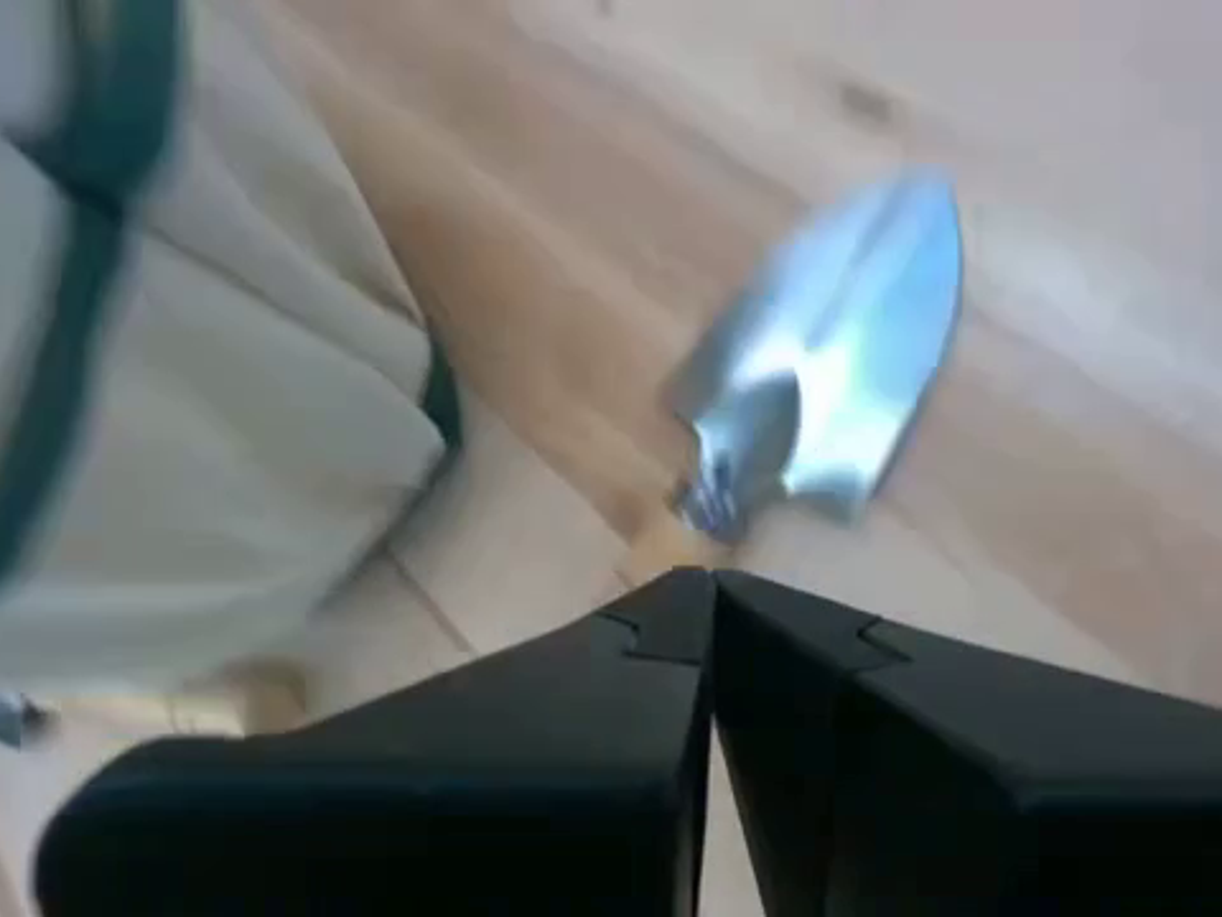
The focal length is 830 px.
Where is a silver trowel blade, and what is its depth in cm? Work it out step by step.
Position in the image: (803, 378)
Opposite edges: (730, 491), (953, 200)
Apparent size = √((953 - 730)² + (491 - 200)²) = 367 px
Real size ≈ 7.1 cm
Distance from the camera = focal length · real size / apparent size = 830 · 7.1 / 367 = 16.1 cm
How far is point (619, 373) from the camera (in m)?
0.185
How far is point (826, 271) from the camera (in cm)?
16.7
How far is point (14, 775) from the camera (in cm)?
25.7
